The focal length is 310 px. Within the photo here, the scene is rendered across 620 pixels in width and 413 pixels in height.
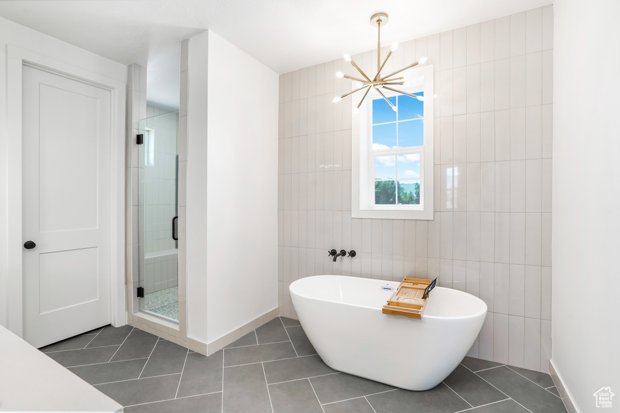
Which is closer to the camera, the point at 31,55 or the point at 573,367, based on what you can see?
the point at 573,367

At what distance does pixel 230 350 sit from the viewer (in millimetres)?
2455

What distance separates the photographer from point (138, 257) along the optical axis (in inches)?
117

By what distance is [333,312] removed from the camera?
197 centimetres

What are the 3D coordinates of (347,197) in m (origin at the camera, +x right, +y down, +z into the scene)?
(0.35, -0.08, 2.82)

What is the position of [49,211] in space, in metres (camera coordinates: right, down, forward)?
(-2.14, 0.04, 2.51)

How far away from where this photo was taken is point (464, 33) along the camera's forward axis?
7.66 feet

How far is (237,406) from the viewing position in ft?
5.81

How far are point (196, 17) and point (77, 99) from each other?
4.47 feet

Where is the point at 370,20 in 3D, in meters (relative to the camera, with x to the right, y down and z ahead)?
(0.44, -1.37, 2.24)

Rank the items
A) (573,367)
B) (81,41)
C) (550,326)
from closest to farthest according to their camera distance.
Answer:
(573,367) → (550,326) → (81,41)

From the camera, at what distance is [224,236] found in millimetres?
2551

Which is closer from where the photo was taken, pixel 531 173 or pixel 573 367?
pixel 573 367

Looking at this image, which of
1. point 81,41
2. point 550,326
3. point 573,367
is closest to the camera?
point 573,367

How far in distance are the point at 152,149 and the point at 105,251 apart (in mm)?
1064

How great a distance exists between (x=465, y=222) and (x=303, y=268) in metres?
1.53

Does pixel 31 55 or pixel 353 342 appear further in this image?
pixel 31 55

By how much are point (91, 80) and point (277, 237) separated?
2214 millimetres

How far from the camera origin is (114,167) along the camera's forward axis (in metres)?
2.91

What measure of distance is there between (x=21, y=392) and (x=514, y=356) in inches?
106

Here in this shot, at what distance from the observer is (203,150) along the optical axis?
2.40m

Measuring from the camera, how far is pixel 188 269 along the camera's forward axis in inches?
98.0

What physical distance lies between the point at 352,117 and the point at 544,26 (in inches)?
57.3
